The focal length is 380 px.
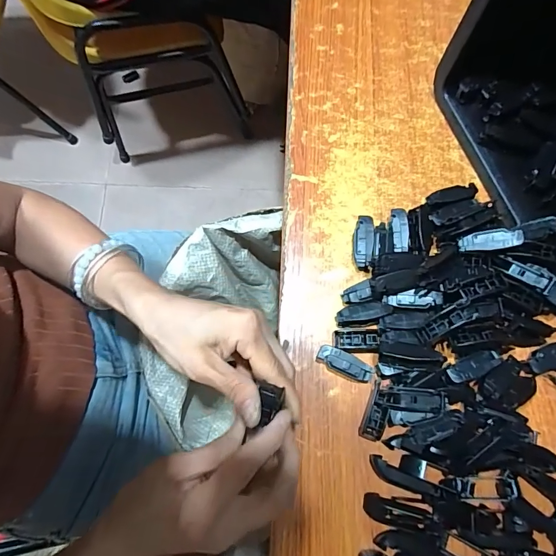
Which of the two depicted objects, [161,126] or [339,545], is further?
[161,126]

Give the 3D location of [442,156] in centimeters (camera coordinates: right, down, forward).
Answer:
(16.7, -12.4, 38.4)

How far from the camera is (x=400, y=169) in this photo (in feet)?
1.249

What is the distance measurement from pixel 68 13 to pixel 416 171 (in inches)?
25.51

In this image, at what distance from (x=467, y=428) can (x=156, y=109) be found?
106.2cm

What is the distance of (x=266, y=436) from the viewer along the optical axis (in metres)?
0.233

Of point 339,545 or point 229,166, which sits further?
point 229,166

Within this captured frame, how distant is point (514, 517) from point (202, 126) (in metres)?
1.054

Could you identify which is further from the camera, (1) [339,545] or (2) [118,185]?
(2) [118,185]

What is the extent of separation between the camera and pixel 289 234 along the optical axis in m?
0.365

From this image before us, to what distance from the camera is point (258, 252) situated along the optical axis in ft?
1.700

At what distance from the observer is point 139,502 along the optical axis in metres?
0.232

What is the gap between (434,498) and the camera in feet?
0.980

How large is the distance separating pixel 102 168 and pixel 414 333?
1.006 meters

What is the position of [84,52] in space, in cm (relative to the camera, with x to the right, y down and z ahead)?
(-36.5, -42.6, 71.5)

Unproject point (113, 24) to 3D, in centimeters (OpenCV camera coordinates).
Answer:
(-28.8, -44.3, 66.1)

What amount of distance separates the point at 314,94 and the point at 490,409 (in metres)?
0.343

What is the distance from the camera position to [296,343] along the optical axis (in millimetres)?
343

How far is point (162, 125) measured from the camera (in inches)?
42.10

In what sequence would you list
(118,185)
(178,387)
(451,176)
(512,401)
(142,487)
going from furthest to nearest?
(118,185) > (178,387) > (451,176) > (512,401) > (142,487)

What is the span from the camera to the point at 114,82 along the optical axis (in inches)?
43.12

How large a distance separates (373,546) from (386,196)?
1.000 ft

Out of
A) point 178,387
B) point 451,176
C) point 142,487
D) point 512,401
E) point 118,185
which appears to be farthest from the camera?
point 118,185
